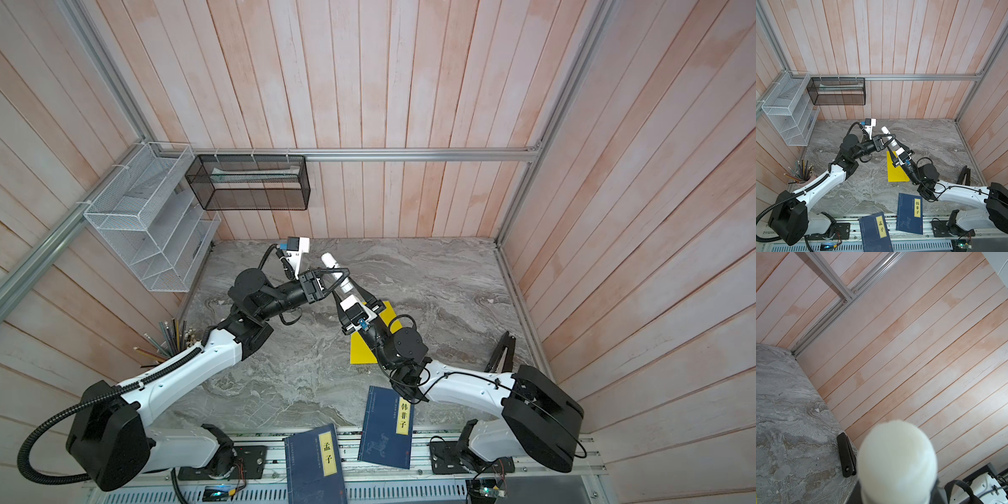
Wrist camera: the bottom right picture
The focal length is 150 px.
As the crow flies, the white glue-stick tube at (897, 464) to point (785, 463) is 48.5 centimeters.
A straight line from point (914, 280) to point (785, 303) would be 53.9 centimeters long.
Along the camera's viewing axis, the white glue-stick tube at (897, 464) is 4.5 centimeters out.
Point (979, 413) is at a depth of 64.2 centimeters.
The distance from the camera to point (914, 280) is 68.0 centimeters.
In camera coordinates, point (903, 346) has a depth of 70.7 centimeters.
Of point (922, 344) and point (785, 463), the one sitting further away is point (922, 344).
Comparing point (875, 376) and point (785, 303), the smaller distance from the camera belongs to point (785, 303).
